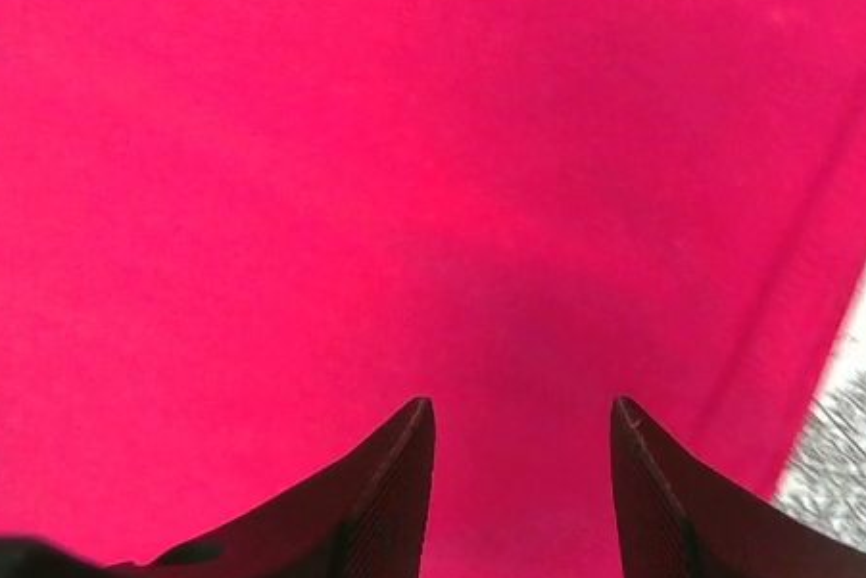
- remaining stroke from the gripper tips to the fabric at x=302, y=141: 70 mm
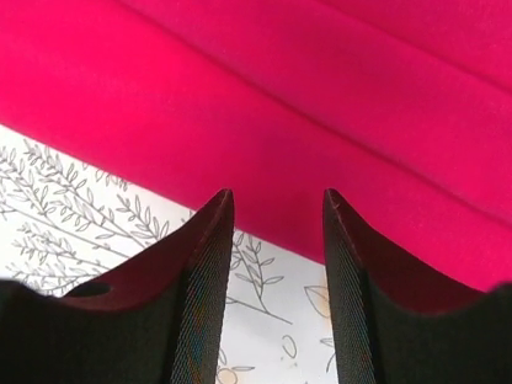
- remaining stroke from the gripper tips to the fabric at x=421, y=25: 49 mm
